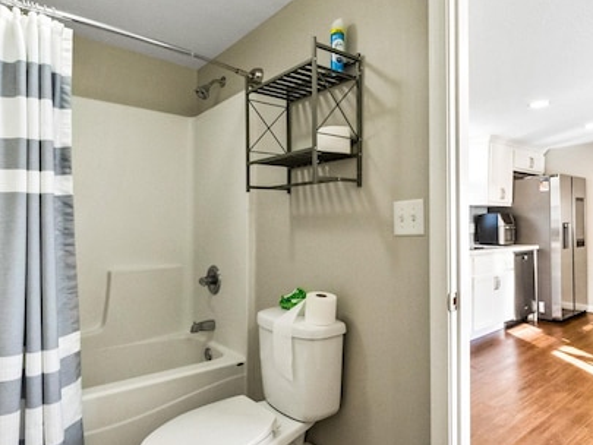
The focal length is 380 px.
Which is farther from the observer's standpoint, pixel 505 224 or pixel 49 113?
pixel 505 224

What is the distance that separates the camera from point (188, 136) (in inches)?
98.7

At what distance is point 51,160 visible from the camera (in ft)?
4.26

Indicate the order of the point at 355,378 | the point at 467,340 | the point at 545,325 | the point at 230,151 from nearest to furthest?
the point at 467,340, the point at 355,378, the point at 230,151, the point at 545,325

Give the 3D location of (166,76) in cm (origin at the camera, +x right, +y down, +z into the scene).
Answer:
(-84, -92, 245)

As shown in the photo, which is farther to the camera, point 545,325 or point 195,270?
point 545,325

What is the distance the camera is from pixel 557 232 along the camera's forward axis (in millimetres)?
4364

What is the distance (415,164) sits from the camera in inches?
48.9

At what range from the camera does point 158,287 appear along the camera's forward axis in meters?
2.34

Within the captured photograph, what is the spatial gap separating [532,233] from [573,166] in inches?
51.6

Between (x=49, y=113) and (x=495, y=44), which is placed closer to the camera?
(x=49, y=113)

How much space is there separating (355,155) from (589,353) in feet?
10.9

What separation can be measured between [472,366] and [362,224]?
228cm

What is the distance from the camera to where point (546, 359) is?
3.18 meters

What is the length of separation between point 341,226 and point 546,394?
2143mm

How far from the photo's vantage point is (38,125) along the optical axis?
128 centimetres

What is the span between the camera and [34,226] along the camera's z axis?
48.8 inches

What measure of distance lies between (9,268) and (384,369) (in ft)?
4.22

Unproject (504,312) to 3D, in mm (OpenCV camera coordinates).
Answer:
(2195, 963, 3986)

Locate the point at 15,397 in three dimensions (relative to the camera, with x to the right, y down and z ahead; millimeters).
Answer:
(-890, 555, 1162)

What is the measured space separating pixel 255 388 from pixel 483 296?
2.77m

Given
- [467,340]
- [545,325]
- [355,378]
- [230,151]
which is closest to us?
[467,340]

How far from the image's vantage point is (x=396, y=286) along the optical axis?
129 cm
